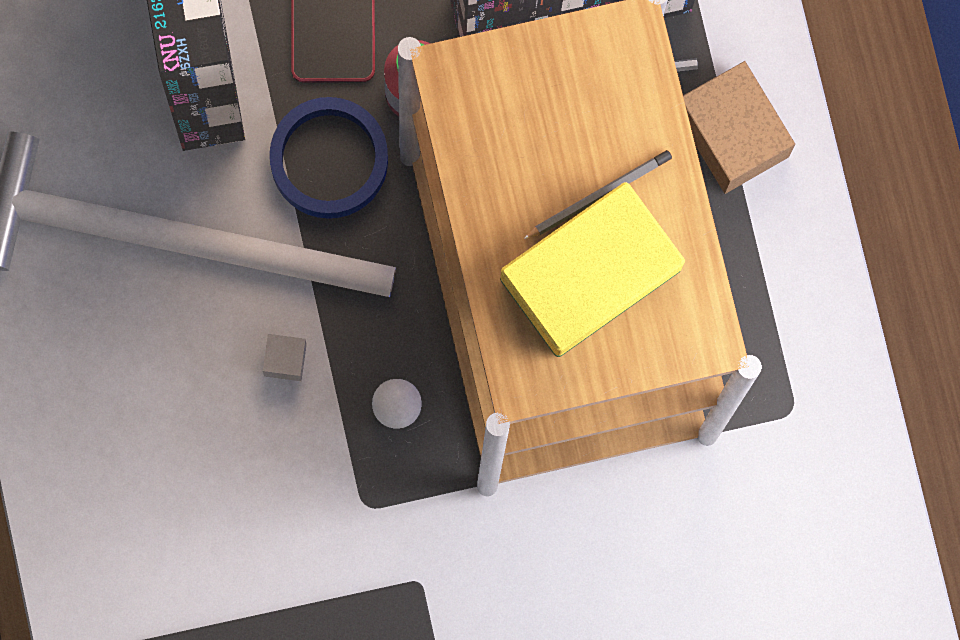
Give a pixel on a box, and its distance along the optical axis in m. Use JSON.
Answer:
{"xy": [736, 127], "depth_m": 2.962}

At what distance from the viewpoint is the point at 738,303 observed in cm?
299.5

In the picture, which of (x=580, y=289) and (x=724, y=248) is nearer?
(x=580, y=289)

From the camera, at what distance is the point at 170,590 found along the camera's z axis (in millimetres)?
2950

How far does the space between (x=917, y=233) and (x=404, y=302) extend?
2.657 ft

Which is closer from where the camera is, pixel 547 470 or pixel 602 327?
pixel 602 327

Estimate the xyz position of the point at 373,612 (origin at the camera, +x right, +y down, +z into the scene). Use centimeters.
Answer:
(-8.5, 23.3, 293.8)

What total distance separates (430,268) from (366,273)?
5.8 cm

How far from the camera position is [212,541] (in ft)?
9.701

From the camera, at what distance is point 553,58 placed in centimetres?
263.4

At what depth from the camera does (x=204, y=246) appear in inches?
116.91

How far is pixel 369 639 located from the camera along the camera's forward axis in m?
2.935

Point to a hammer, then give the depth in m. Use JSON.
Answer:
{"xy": [165, 231], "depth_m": 2.970}

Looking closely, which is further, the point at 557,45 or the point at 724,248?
the point at 724,248

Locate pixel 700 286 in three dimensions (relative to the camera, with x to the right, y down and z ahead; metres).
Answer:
(0.156, -0.024, 2.610)

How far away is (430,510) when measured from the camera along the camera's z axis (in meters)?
2.964

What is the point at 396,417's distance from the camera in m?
2.940

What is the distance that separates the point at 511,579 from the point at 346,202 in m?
0.332

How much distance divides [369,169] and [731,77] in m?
0.304
